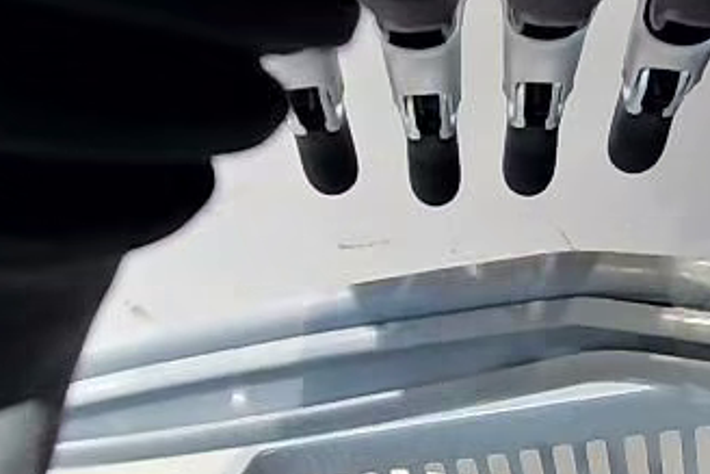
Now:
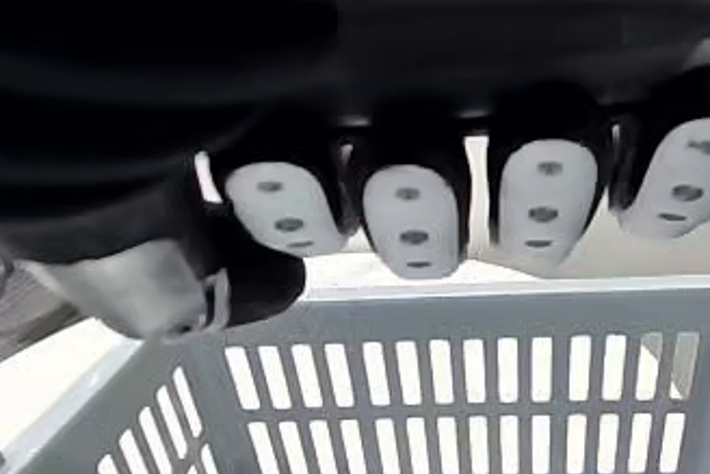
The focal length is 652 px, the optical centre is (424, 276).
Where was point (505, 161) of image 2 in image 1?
moved
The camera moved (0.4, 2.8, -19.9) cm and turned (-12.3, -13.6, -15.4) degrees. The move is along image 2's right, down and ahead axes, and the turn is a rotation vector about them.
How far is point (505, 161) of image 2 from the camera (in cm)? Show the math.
Match in image 1: it moved, so can't triangulate
Depth: about 8.0 cm
